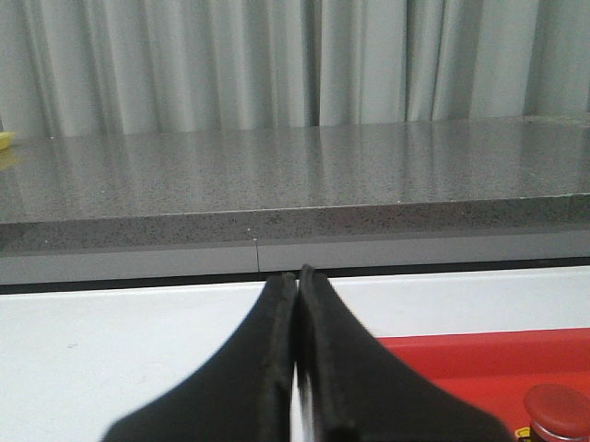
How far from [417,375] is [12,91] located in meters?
1.255

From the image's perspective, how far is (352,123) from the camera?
46.07 inches

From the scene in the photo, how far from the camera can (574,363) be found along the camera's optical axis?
386 mm

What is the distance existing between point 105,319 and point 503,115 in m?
1.046

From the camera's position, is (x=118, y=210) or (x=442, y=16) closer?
(x=118, y=210)

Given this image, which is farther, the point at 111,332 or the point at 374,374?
the point at 111,332

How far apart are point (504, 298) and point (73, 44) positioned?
1.053 m

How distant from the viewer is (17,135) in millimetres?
1109

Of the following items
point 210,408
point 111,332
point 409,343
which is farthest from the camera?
point 111,332

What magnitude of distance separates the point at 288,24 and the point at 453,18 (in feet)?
1.259

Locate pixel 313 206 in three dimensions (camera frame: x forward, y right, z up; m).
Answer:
(0.549, 0.022, -0.007)

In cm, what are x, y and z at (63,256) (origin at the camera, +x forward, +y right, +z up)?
(57.1, -29.1, -7.0)

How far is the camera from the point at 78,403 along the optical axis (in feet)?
1.275

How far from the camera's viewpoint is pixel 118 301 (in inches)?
21.57

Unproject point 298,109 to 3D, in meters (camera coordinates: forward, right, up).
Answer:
(1.124, 0.006, 0.228)

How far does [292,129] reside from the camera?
1120mm

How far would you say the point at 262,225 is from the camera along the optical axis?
0.551 metres

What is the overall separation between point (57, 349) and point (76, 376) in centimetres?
5.7

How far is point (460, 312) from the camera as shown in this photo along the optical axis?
0.488 meters

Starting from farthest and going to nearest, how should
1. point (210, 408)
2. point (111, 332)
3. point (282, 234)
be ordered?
point (282, 234)
point (111, 332)
point (210, 408)

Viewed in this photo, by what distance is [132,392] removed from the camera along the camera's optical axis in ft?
1.304

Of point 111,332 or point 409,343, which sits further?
point 111,332

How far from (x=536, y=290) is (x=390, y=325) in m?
0.184
